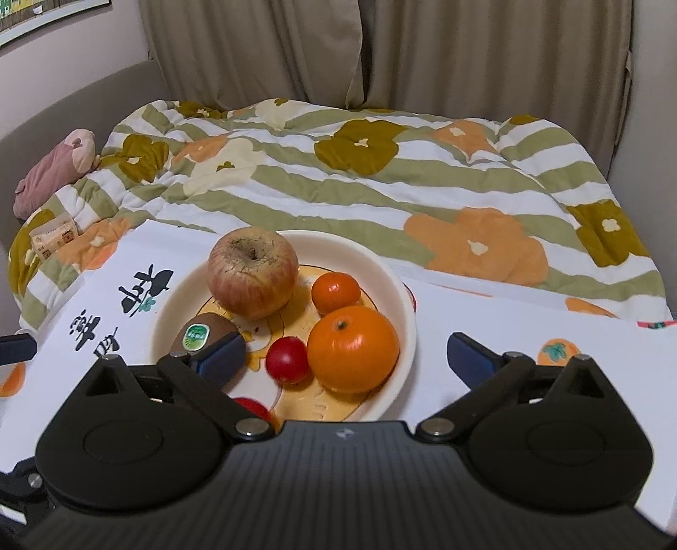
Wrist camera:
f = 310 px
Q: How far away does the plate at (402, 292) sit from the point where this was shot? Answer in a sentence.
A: The plate at (402, 292) is at a depth of 22.2cm.
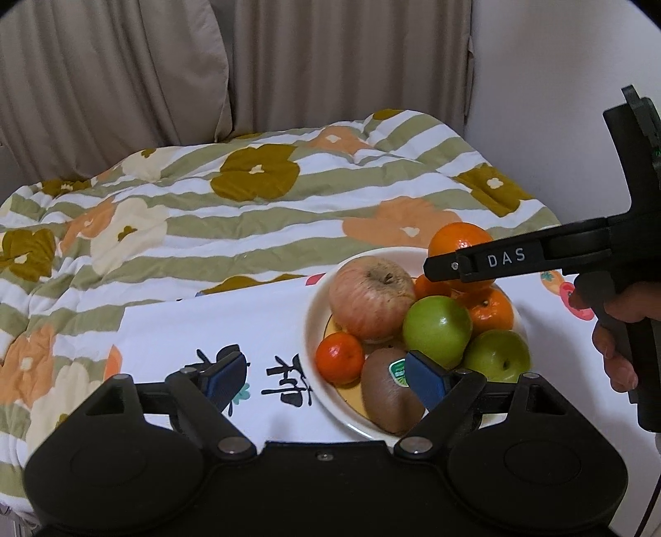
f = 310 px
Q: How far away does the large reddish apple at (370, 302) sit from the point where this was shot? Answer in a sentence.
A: The large reddish apple at (370, 302) is at a depth of 21.8cm.
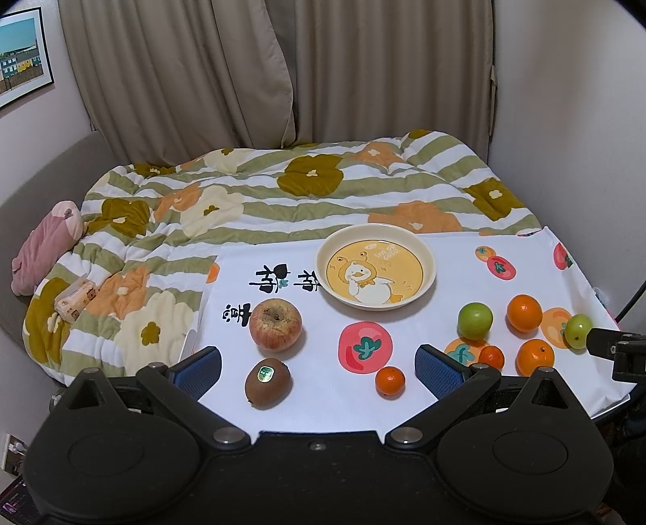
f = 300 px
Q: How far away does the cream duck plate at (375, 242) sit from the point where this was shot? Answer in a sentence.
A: The cream duck plate at (375, 242) is at a depth of 54.2cm.
